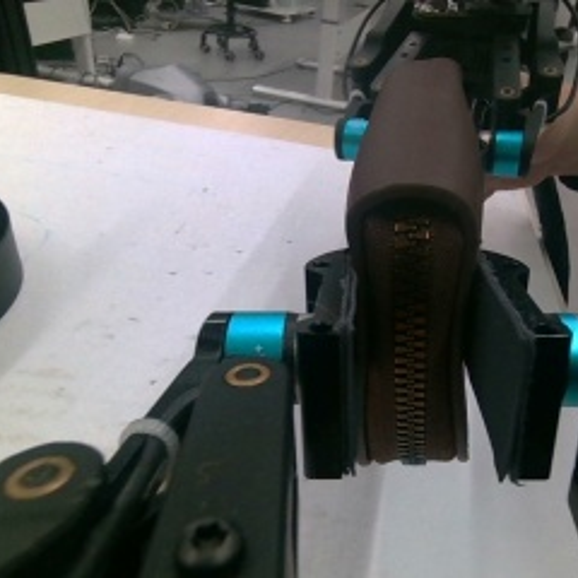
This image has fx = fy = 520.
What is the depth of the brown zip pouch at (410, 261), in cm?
9.3
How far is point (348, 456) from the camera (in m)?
0.088
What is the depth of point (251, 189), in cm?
38.5
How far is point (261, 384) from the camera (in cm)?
7.2
